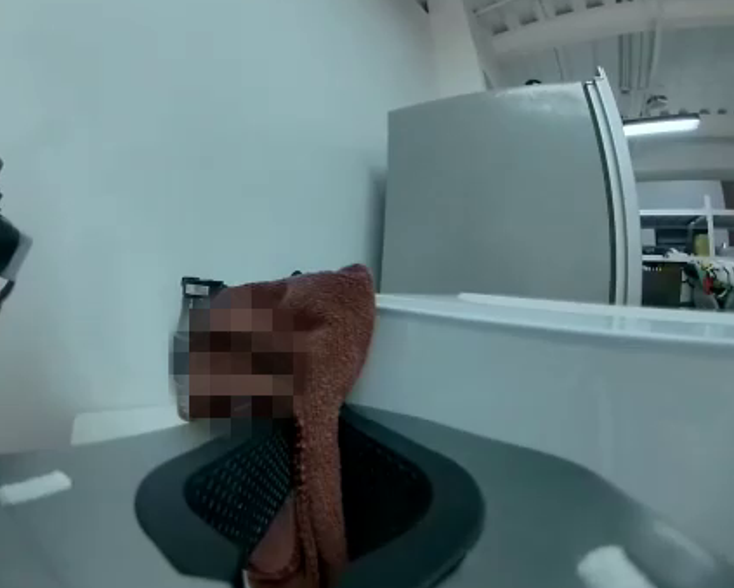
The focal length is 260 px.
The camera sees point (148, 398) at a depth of 36.7 centimeters.
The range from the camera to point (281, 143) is 53.2 centimeters.
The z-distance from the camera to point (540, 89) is 46.4 centimeters.
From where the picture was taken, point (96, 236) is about 28.0 centimeters away.
